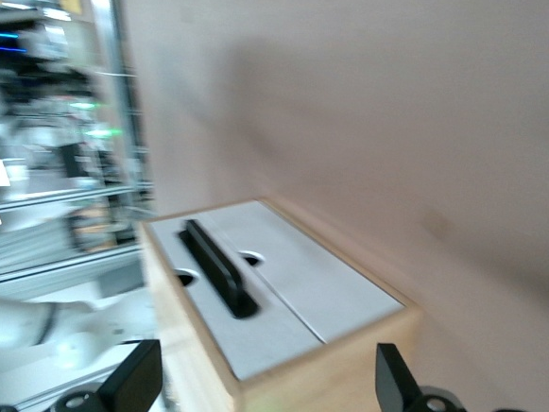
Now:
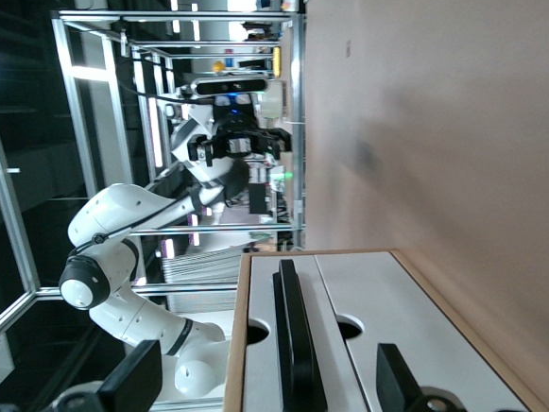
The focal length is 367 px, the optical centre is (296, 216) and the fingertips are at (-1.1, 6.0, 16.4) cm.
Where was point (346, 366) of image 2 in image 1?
[261, 282]
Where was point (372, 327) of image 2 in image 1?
[269, 256]
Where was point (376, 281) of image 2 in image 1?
[257, 223]
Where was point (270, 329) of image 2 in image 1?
[197, 273]
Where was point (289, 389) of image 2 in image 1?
[233, 304]
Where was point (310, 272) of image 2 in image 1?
[206, 226]
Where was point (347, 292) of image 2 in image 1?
[241, 235]
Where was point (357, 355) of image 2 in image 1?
[265, 275]
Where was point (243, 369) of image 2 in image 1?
[190, 303]
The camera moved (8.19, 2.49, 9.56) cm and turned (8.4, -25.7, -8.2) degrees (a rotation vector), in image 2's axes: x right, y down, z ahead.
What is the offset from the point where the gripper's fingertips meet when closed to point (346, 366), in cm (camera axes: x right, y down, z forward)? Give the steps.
Match in image 1: (261, 282)
Lens distortion: small
Without the rotation = (261, 282) rotated by (-8.4, 25.7, 8.2) degrees = (418, 352)
Disparity in x = 418 − 346 = 72 px
Pixels from centre = 418 − 296 = 122 px
Depth = (focal length × move right − pixels from centre × move ahead) / disparity = (367 × 8.19 − 122 × 9.56) / 72 = (3005.73 − 1166.32) / 72 = 1839.41 / 72 = 25.5 cm
Right of the camera = (x − centre x) × depth / focal length = (346 − 296) × 25.5 / 367 = 3.5 cm
Down from the camera = (y − centre y) × depth / focal length = (366 − 216) × 25.5 / 367 = 10.4 cm
From the fingertips = (right, down, depth) − fingertips = (3.5, 10.4, 25.5) − (-1.1, 6.0, 16.4) = (4.6, 4.4, 9.1) cm
If I closed now, would that point be between the fingertips? no
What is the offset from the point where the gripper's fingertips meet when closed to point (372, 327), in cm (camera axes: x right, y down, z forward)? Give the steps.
Match in image 1: (269, 256)
Lens distortion: small
Without the rotation = (269, 256) rotated by (-8.4, 25.7, 8.2) degrees = (431, 325)
Disparity in x = 431 − 372 = 59 px
Pixels from centre = 431 − 296 = 135 px
Depth = (focal length × move right − pixels from centre × move ahead) / disparity = (367 × 8.19 − 135 × 9.56) / 59 = (3005.73 − 1290.6) / 59 = 1715.13 / 59 = 29.1 cm
Right of the camera = (x − centre x) × depth / focal length = (372 − 296) × 29.1 / 367 = 6.0 cm
Down from the camera = (y − centre y) × depth / focal length = (327 − 216) × 29.1 / 367 = 8.8 cm
From the fingertips = (right, down, depth) − fingertips = (6.0, 8.8, 29.1) − (-1.1, 6.0, 16.4) = (7.1, 2.8, 12.7) cm
If I closed now, would that point be between the fingertips? no
